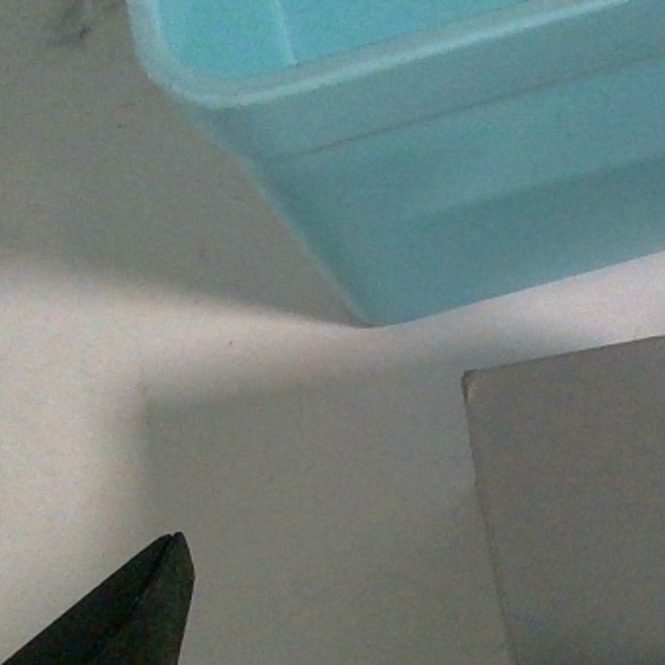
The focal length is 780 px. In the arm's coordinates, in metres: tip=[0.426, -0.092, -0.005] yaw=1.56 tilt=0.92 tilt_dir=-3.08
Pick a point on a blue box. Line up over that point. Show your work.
Blue box: pixel (484, 98)
Where the gripper would land: (488, 543)
Offset right in the image ≈ 0.000 m
Offset up in the image ≈ 0.057 m
Image right, in the arm's axes = (cos(yaw), sin(yaw)) = (cos(1.56), sin(1.56)) = (0.011, 1.000)
Image up, in the arm's axes = (-sin(yaw), cos(yaw)) = (-1.000, 0.011)
Move = offset right × image right + offset up × image up = 0.000 × (0.011, 1.000) + 0.057 × (-1.000, 0.011) = (-0.057, 0.001) m
Goal = tip + move = (0.426, -0.092) + (-0.057, 0.001) = (0.369, -0.091) m
Length of the move = √((-0.057)² + 0.001²) = 0.057 m
Already lined up (within 0.02 m)? 0.057 ≥ 0.02, so no
